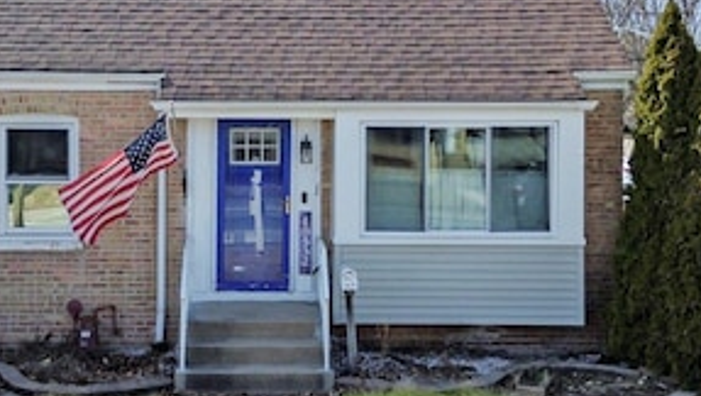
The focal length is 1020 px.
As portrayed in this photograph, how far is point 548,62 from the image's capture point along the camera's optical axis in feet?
41.5

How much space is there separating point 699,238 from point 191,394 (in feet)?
17.5

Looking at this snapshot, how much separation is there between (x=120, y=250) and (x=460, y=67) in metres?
4.61

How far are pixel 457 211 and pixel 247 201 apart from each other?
8.15ft

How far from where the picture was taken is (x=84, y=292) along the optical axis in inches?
467

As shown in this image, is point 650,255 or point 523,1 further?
point 523,1

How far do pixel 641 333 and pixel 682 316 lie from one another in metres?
0.74

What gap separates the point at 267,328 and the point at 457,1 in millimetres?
5152

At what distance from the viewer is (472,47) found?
1279 centimetres

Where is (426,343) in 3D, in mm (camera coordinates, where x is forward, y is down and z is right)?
(12305, 1714, 880)

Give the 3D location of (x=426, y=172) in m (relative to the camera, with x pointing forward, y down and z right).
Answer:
(12.20, -0.31, 0.88)

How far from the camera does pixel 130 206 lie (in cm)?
1188

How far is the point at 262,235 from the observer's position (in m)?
12.2

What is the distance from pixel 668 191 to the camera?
11.2m

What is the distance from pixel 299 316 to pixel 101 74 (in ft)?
12.0

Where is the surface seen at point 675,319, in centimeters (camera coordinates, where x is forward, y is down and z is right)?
(1080, 122, 327)

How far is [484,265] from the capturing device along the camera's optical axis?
12.1 meters

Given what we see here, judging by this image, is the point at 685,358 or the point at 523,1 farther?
the point at 523,1

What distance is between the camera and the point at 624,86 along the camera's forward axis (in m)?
12.6

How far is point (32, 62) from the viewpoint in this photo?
38.9 feet
